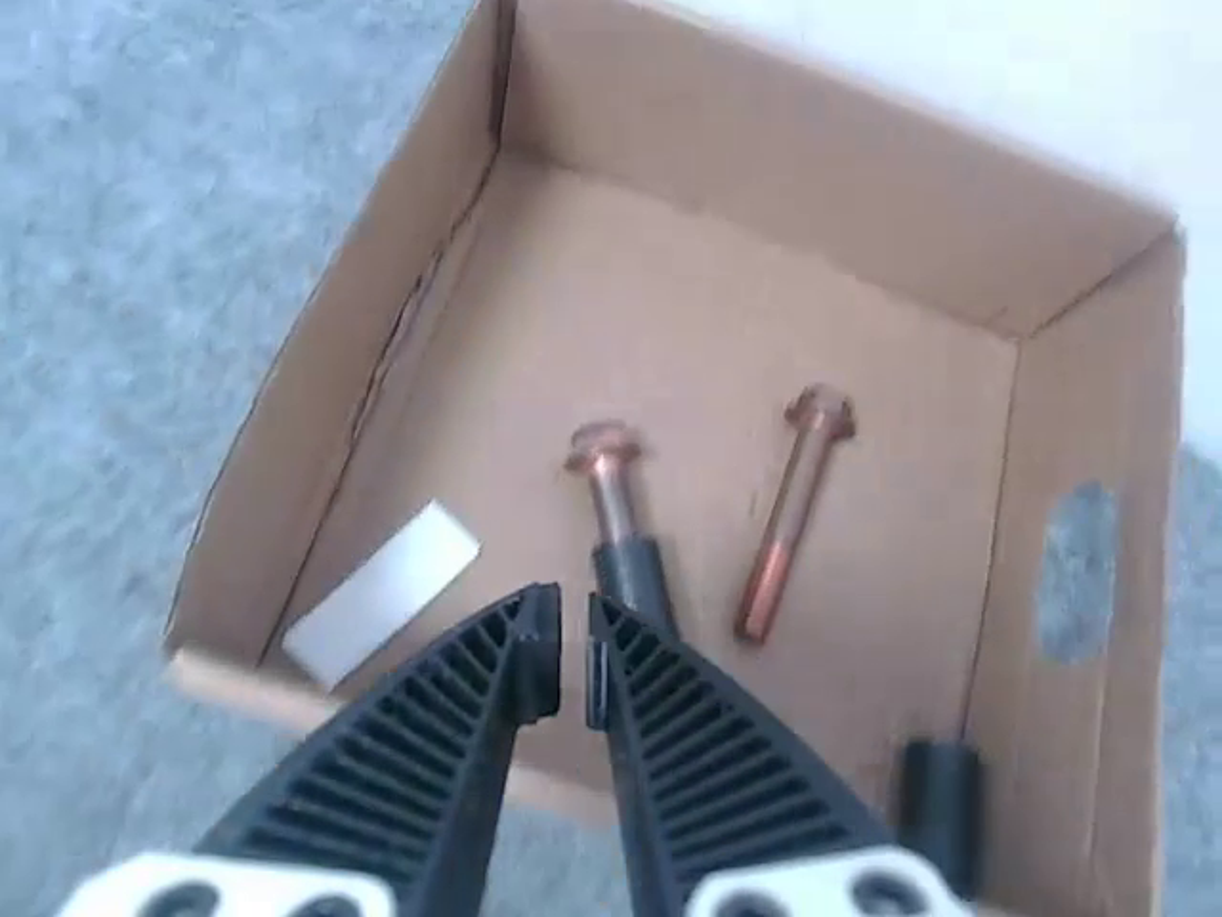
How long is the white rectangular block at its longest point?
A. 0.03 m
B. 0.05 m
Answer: B. 0.05 m
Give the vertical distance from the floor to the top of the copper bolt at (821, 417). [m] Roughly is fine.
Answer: 0.02 m.
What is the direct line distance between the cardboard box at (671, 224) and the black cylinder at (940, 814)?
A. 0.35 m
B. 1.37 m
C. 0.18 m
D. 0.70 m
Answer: C. 0.18 m
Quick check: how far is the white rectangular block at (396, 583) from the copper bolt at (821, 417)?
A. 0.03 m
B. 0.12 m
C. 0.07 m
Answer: B. 0.12 m
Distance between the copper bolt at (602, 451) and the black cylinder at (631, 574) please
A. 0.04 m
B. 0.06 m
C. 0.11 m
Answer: A. 0.04 m
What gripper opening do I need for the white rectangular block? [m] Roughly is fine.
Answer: 0.02 m.
